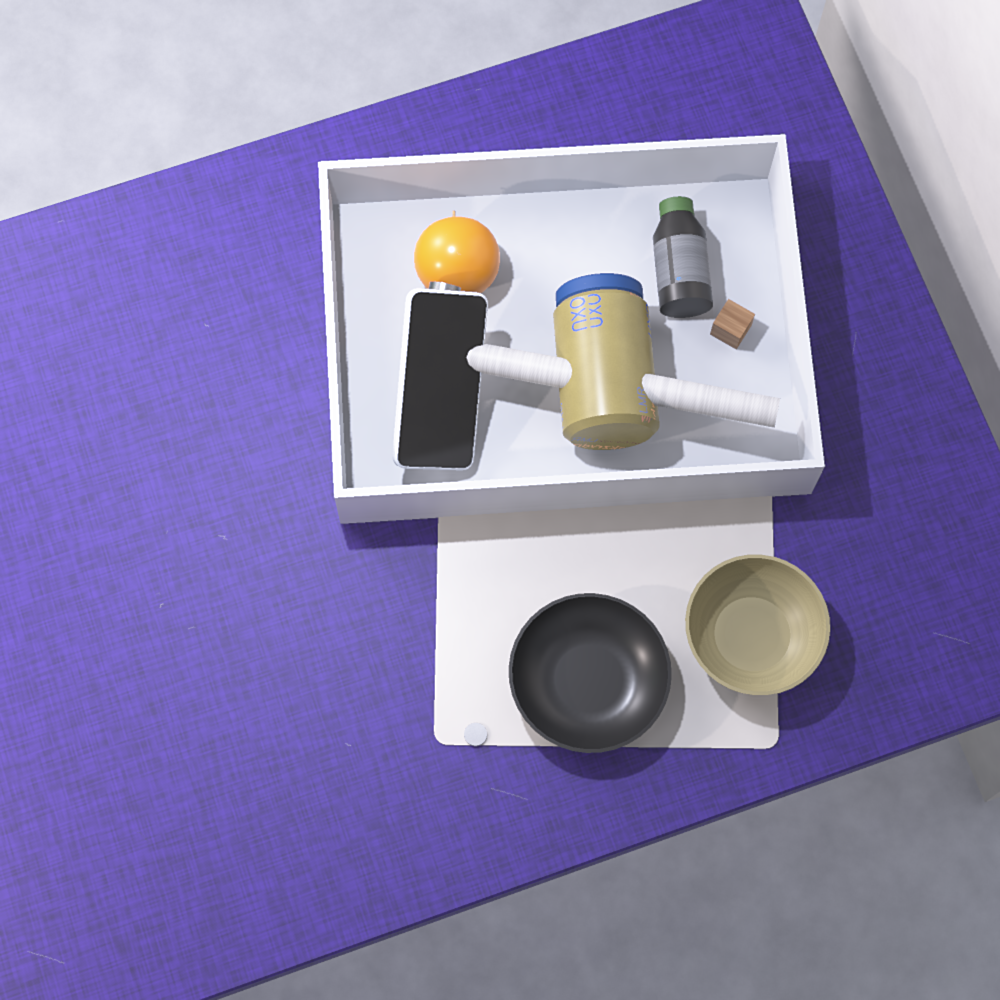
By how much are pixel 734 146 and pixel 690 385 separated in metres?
0.224

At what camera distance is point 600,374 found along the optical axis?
69.55 inches

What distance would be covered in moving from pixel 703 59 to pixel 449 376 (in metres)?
0.405

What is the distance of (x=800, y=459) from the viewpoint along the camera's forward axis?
1827 mm

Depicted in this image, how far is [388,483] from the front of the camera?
71.72 inches

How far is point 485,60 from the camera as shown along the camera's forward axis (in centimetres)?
272.4

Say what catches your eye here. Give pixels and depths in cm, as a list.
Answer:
- coin [475,734]: 175.8 cm
- bottle [681,260]: 183.4 cm

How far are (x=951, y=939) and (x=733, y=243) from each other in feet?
3.060

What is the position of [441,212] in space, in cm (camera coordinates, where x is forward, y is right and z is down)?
(189.6, -5.2, -25.4)

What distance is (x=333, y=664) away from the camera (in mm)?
1778

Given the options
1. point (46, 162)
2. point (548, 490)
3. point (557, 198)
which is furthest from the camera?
point (46, 162)

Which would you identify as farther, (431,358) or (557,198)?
(557,198)

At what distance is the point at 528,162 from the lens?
1.844m

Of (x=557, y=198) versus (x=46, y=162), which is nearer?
(x=557, y=198)

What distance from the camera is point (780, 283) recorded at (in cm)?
187.4

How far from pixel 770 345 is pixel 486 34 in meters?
1.019

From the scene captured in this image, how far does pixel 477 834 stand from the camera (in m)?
1.738

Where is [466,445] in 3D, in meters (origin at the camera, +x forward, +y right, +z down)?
(1.806, -0.028, -0.046)
